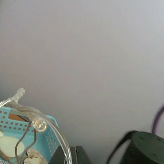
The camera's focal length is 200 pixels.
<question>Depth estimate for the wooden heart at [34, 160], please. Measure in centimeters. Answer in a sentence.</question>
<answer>The z-distance from the camera to the wooden heart at [34, 160] is 53.5 cm.</answer>
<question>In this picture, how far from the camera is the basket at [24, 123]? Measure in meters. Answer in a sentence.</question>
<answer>The basket at [24, 123] lies at roughly 0.592 m from the camera.</answer>
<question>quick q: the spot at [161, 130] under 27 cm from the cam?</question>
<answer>no</answer>
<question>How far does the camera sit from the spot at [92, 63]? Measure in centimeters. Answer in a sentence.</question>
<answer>Seen from the camera, the spot at [92, 63] lies at a depth of 66.1 cm.</answer>
